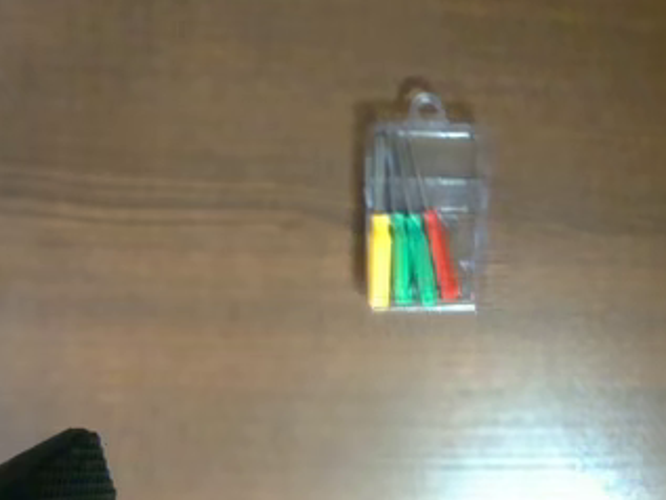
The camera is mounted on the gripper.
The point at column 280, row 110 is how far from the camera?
0.410 metres
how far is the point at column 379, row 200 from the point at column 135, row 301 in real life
0.155 metres
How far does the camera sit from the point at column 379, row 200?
0.406 metres
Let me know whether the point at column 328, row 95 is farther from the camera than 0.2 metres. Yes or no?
yes
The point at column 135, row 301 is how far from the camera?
0.424 metres
